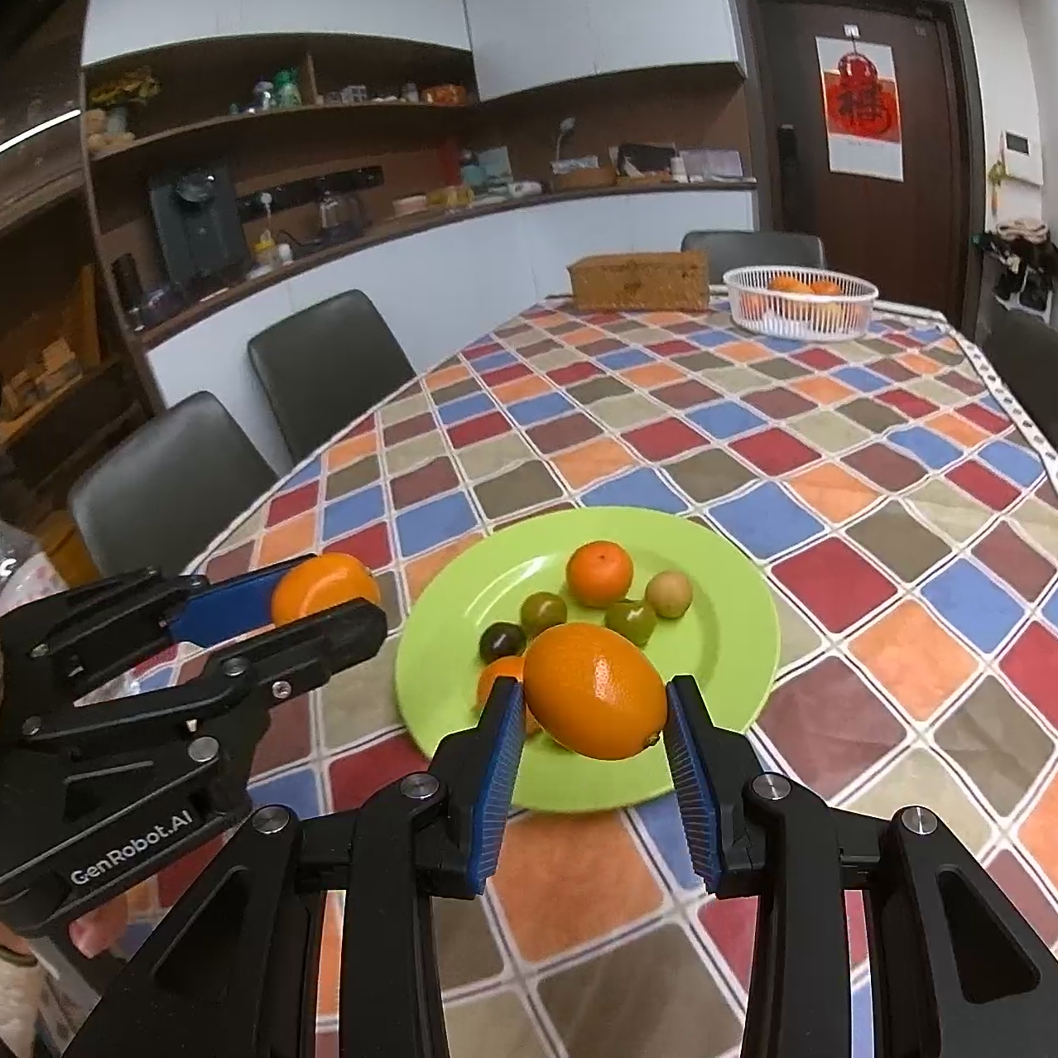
Measured across, the orange at pixel column 593, row 690 comes to 37 millimetres.
The depth of the green plate at pixel column 726, row 641 is 270 millimetres.
The orange at pixel column 593, row 690 and the wicker box at pixel column 648, row 278 differ in depth, and the closer of them is the orange.
